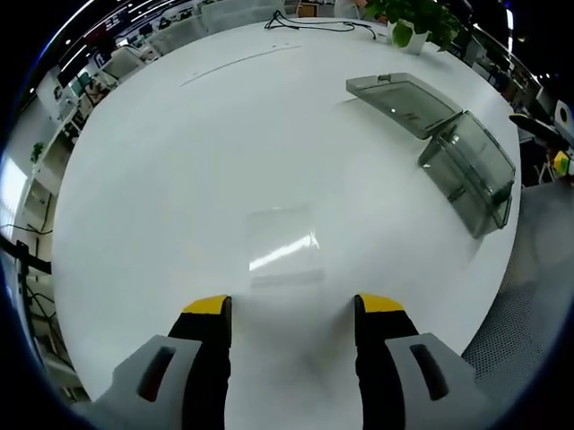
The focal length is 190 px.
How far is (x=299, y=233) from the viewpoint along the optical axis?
0.139 meters

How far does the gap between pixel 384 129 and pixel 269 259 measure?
0.613 ft

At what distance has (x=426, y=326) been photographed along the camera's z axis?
0.103 metres

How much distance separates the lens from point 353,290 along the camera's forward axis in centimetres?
12.1

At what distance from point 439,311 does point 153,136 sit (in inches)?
15.11

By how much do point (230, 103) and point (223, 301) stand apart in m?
0.234

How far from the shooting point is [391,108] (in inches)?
6.13

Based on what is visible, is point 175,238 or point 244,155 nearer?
point 175,238

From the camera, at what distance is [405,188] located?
0.153m

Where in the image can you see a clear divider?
(285, 246)

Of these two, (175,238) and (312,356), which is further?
(175,238)

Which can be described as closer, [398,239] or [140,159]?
[398,239]

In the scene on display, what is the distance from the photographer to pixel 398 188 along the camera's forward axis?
15.3 cm

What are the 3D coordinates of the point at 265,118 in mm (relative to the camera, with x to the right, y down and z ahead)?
(-30, -107, 193)

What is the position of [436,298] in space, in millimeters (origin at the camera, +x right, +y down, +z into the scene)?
(121, 71, 112)

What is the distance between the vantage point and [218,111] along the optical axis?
20.6 cm

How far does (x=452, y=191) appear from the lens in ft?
0.446

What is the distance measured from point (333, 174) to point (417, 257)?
10.2 cm

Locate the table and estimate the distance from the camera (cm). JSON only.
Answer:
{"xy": [179, 160], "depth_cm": 17.4}
